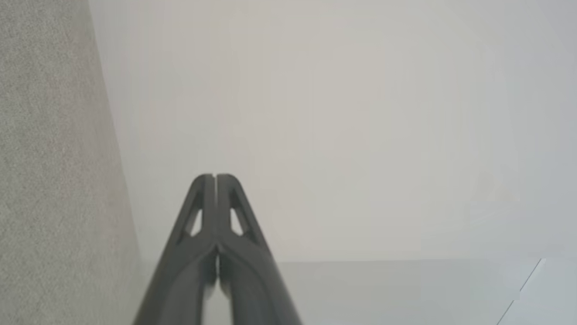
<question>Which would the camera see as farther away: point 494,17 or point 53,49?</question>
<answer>Seen from the camera, of point 494,17 and point 53,49 the further one is point 494,17.</answer>
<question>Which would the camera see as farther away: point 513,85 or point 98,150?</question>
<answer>Seen from the camera, of point 513,85 and point 98,150 the further one is point 513,85.</answer>
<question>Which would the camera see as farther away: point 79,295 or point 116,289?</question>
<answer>Seen from the camera, of point 79,295 and point 116,289 the further one is point 116,289.</answer>
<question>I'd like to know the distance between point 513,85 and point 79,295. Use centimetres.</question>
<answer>As the crow flies, point 513,85 to point 79,295 is 59.8 cm.</answer>
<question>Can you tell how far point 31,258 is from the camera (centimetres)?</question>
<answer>Measured from the camera, point 31,258 is 23.3 cm away.</answer>
